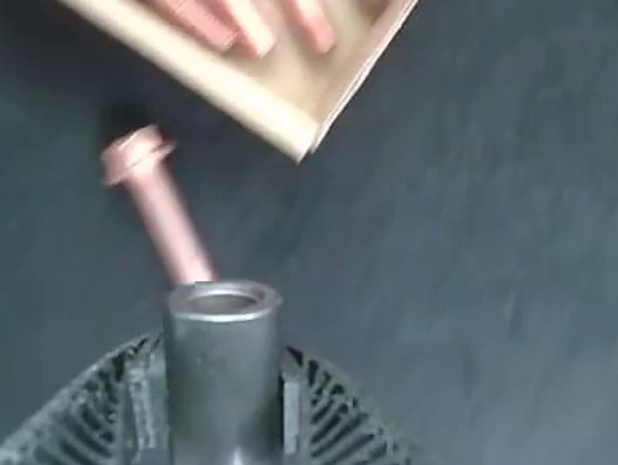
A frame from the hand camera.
**Between the spot at pixel [551, 456] and the spot at pixel [385, 35], which is nearer the lens?**
the spot at pixel [385, 35]

**How far is the spot at pixel [369, 149] from me, looking through this camera? In millimetres, please. Roughly is fine.**
229 mm

**What is the depth value of the spot at pixel [88, 282]? In millimetres, please. Roughly is fine.**
232 mm

**Range to the spot at pixel [45, 2]? In millimetres, please. Roughly is fine.**
215 mm

**camera to the spot at pixel [366, 24] distance pls
In millimetres, please. Roughly is fine.**
217 mm

**What is the distance between the camera and the spot at pixel [392, 408]? In millimetres, please. Roughly is fine.**
247 mm

**Taking depth into account, what's the distance between the spot at pixel [551, 456] and the spot at pixel [45, 2]? In millimetres, please. Roughly is fine.**
220 mm

